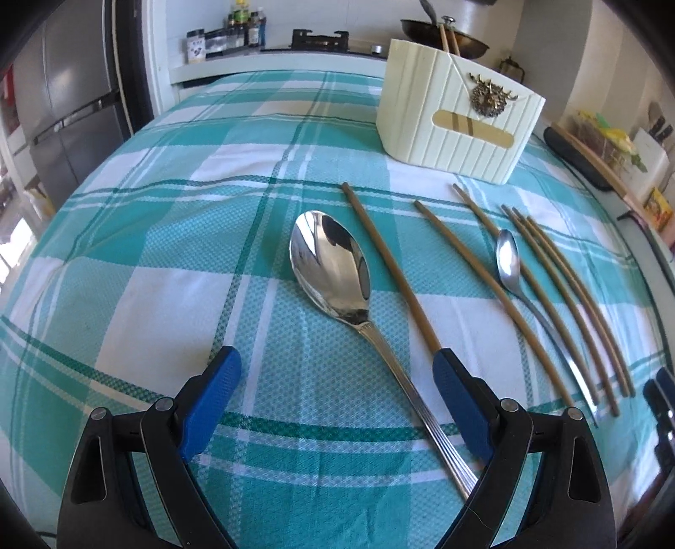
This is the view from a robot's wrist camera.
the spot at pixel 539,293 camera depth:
15.5 cm
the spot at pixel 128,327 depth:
11.5 cm
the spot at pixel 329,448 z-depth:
9.6 cm
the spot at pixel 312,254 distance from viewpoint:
13.7 cm
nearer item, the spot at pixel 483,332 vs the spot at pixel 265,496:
The spot at pixel 265,496
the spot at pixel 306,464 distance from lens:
9.1 cm
